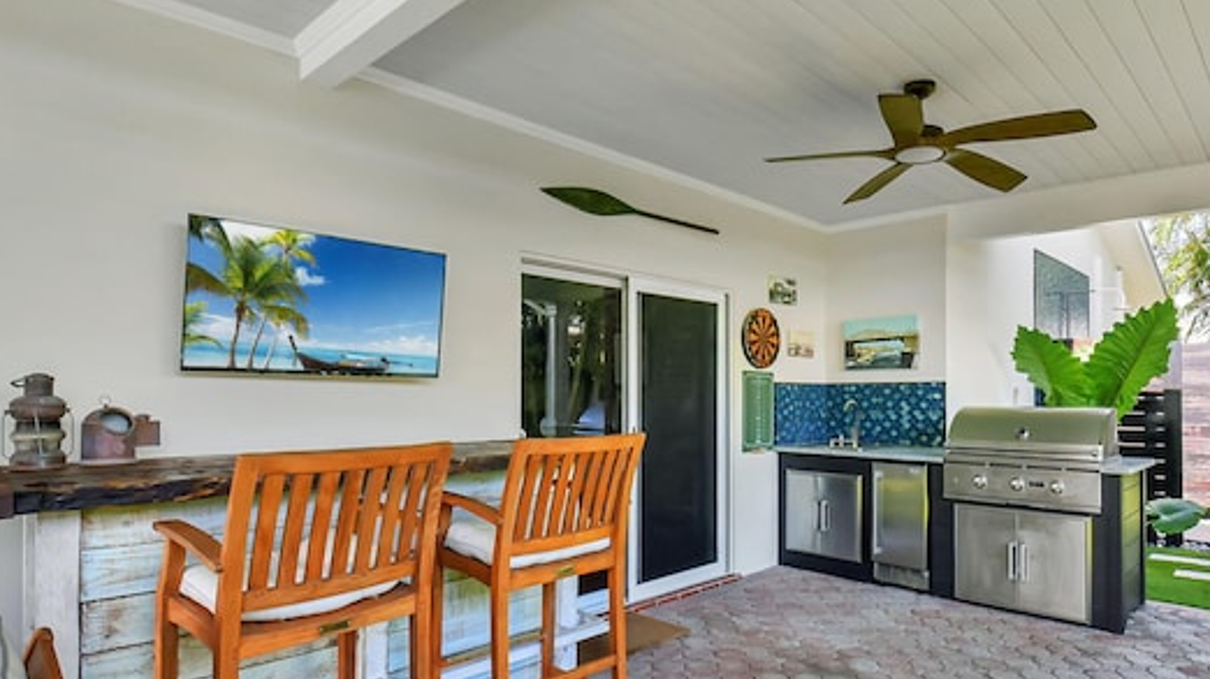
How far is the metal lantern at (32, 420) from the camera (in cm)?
208.4
